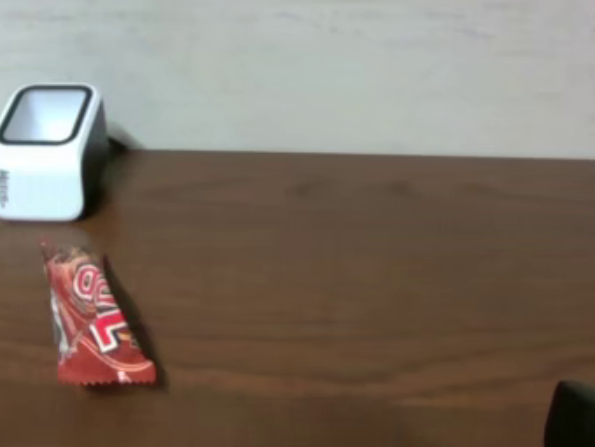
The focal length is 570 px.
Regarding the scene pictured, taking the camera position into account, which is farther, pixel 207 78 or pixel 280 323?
pixel 207 78

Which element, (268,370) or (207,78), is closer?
(268,370)

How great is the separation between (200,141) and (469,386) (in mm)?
380

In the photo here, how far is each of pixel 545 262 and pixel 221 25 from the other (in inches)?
13.82

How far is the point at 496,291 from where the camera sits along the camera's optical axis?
1.344 ft

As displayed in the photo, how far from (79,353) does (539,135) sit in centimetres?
48.9

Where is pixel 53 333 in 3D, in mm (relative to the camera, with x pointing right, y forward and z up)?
(-157, 351, -71)

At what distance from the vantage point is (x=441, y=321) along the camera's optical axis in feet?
1.242

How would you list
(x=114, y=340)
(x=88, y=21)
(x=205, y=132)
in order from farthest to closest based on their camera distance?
(x=205, y=132) > (x=88, y=21) > (x=114, y=340)

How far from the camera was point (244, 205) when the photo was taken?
0.504 metres

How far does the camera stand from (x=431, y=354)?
0.352 meters

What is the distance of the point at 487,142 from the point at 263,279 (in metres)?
0.310

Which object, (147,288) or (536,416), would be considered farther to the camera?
(147,288)

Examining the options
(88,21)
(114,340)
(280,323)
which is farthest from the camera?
(88,21)

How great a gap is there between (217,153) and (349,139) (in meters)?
0.138

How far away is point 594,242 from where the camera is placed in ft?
1.543

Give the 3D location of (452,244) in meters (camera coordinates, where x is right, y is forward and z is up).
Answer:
(0.121, 0.461, -0.017)

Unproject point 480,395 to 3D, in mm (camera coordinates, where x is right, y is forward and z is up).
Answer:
(102, 325, -96)

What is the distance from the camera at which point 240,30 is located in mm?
541

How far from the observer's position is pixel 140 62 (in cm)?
55.7

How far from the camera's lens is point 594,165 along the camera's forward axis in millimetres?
594

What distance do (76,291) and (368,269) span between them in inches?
8.20

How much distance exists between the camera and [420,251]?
1.481 feet
